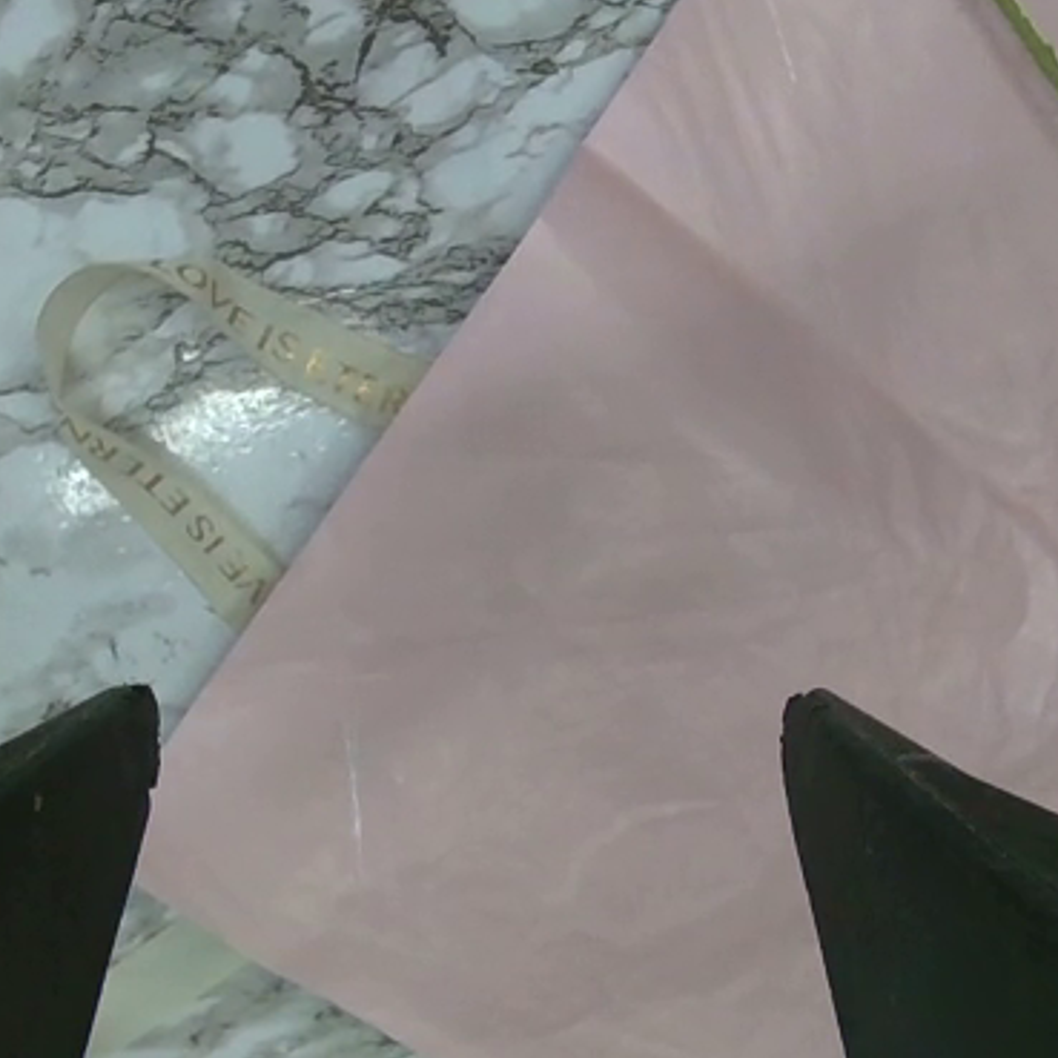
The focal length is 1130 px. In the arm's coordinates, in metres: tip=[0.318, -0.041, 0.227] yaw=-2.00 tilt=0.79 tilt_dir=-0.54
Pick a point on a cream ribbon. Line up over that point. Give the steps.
Cream ribbon: at (336, 365)
Where the gripper would land: (422, 577)
Gap right in the image ≈ -0.025 m
Gap up in the image ≈ 0.064 m
Image right, in the arm's axes = (cos(yaw), sin(yaw)) = (cos(-2.00), sin(-2.00)) = (-0.416, -0.909)
Image up, in the arm's axes = (-sin(yaw), cos(yaw)) = (0.909, -0.416)
Move = gap right * image right + gap up * image up = -0.025 * (-0.416, -0.909) + 0.064 * (0.909, -0.416) = (0.069, -0.004) m
Target = tip + move = (0.318, -0.041) + (0.069, -0.004) = (0.387, -0.045) m
Length of the move = sqrt(0.069^2 + (-0.004)^2) = 0.069 m
Lined up before the move (within 0.02 m)? 0.069 >= 0.02, so no
